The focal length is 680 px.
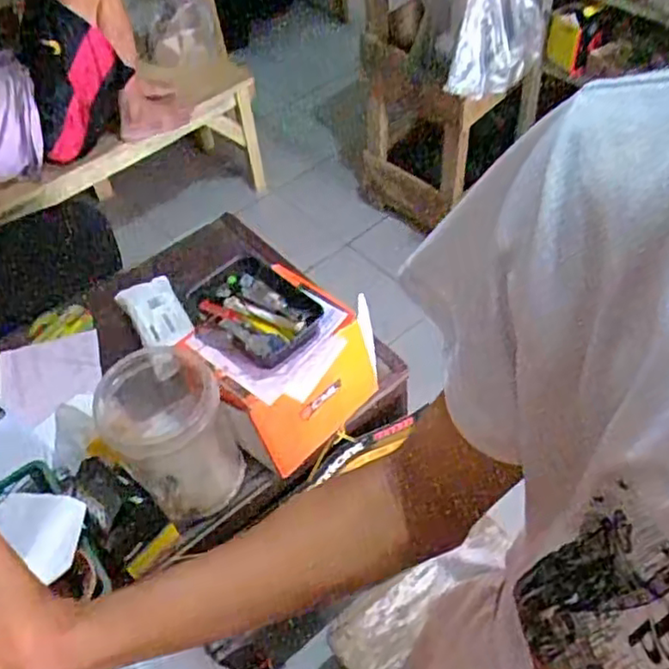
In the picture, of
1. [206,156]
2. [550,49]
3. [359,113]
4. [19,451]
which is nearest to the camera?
[19,451]

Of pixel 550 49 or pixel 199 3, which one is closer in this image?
pixel 550 49

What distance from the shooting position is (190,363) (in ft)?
2.77

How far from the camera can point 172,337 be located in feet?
3.49

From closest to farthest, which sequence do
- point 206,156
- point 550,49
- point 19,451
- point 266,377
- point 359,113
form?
point 266,377, point 19,451, point 550,49, point 359,113, point 206,156

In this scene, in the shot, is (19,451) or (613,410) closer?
(613,410)

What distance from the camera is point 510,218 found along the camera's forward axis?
312 millimetres

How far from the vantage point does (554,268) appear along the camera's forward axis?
29.0 centimetres

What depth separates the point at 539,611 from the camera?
39.7 cm

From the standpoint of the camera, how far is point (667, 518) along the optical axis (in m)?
0.28

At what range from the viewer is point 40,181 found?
1929 millimetres

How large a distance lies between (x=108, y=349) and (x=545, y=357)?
93.2 centimetres

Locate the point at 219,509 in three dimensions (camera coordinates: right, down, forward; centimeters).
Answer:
(-14.8, 22.5, 88.1)

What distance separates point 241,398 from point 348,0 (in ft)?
5.49

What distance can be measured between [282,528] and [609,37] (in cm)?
174.4

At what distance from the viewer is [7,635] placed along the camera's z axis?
0.39 m

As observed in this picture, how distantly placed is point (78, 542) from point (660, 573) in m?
0.66

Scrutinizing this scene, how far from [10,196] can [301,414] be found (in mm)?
1407

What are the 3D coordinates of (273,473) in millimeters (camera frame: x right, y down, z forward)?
(-84, 189, 930)

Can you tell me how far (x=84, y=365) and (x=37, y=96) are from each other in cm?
100.3

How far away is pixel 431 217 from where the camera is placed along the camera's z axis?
7.224ft

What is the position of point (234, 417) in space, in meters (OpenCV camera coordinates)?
(-0.133, 0.110, 0.905)

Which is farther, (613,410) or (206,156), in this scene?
(206,156)
